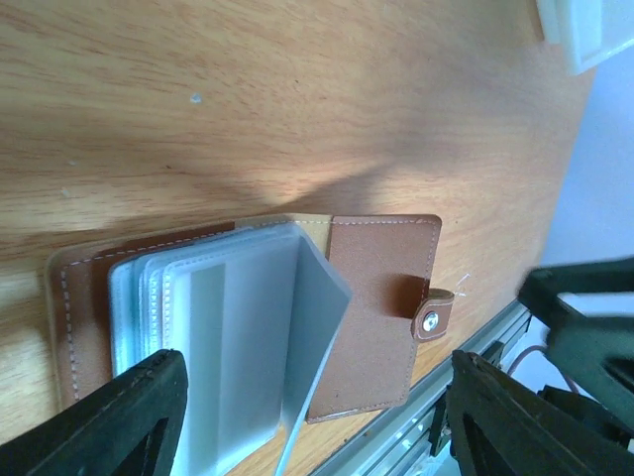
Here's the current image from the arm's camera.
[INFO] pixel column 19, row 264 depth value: 9.2 centimeters
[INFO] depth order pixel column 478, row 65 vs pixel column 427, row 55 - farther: pixel column 478, row 65
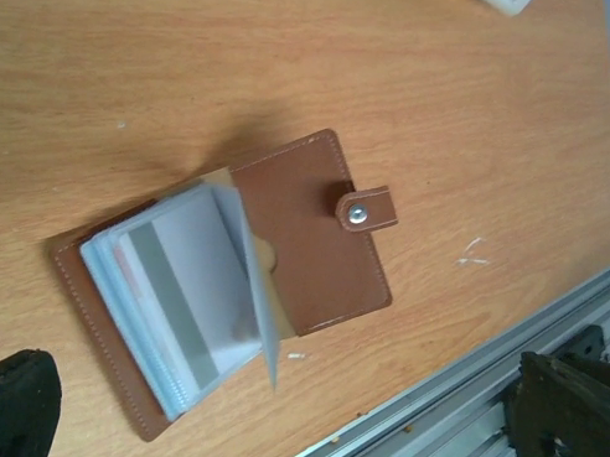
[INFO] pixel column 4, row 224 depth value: 19.7 centimeters
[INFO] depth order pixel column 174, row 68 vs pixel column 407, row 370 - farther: pixel column 407, row 370
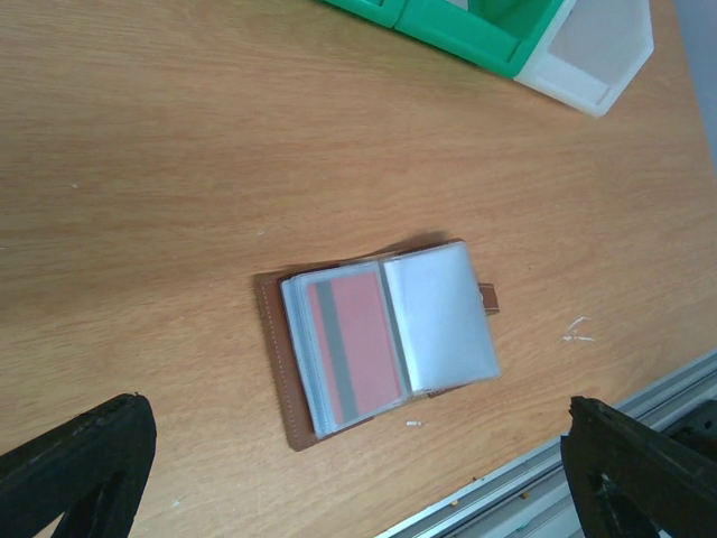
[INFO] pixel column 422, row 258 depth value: 30.0 centimeters
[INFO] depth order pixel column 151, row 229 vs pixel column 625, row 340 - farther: pixel column 625, row 340
